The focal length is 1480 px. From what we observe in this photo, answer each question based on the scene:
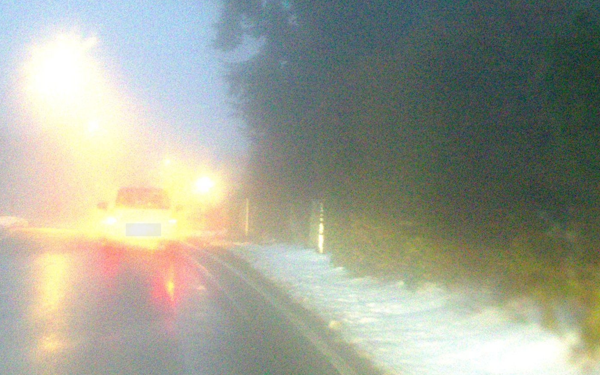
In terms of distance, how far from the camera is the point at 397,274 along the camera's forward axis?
1986cm

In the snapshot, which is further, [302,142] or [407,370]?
[302,142]

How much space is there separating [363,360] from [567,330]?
2.15 meters

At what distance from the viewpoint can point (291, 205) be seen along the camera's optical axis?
34.3 metres

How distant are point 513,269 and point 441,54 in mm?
2128

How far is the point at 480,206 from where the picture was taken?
1337 centimetres

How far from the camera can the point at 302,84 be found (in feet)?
103

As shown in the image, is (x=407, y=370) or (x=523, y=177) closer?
(x=407, y=370)

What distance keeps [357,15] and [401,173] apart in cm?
1987

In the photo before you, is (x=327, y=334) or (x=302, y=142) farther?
(x=302, y=142)

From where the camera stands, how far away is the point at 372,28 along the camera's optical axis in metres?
35.4

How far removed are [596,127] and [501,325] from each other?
4098 millimetres

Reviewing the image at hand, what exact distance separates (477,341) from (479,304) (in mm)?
1226

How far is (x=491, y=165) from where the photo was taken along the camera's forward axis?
13.4m

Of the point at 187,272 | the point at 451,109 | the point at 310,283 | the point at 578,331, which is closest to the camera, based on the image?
the point at 578,331

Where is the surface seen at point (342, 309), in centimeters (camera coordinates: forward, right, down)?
(1733, 50, 142)

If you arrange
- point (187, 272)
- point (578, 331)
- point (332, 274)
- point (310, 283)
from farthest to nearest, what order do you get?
point (187, 272), point (332, 274), point (310, 283), point (578, 331)

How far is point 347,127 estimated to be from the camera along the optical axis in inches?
795

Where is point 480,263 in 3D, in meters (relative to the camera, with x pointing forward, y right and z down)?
(13.69, 1.66, 0.70)

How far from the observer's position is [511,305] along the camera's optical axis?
1418 centimetres

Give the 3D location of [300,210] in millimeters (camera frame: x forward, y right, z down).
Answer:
(33566, 10, 518)

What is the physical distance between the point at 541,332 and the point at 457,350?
744mm

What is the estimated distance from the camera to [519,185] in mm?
12504
